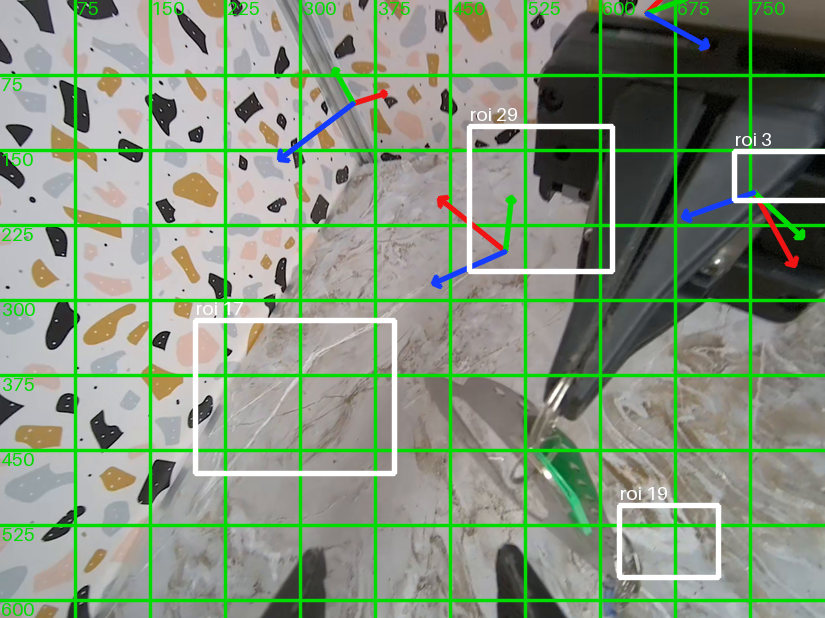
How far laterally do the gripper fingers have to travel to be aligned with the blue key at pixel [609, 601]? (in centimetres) 15.1 cm to the right
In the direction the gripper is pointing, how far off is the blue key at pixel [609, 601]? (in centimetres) Approximately 12.0 cm
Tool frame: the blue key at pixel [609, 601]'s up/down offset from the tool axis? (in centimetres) 19.9 cm down
